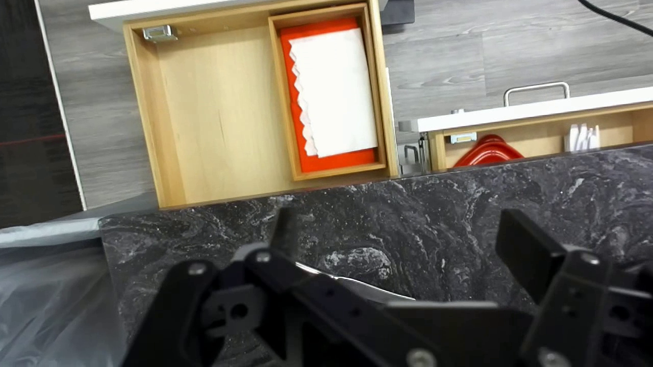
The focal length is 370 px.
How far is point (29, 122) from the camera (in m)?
1.352
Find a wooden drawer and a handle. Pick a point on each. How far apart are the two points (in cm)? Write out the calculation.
Wooden drawer: at (209, 82), depth ≈ 64.2 cm
Handle: at (563, 84), depth ≈ 62.5 cm
Difference in the image plane ≈ 59.5 cm
Depth difference = 64.2 − 62.5 = 1.7 cm
Straight-line distance = √(difference in the image plane² + depth difference²) = √(59.5² + 1.7²) = 59.5 cm
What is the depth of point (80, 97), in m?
1.344
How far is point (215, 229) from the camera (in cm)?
52.2
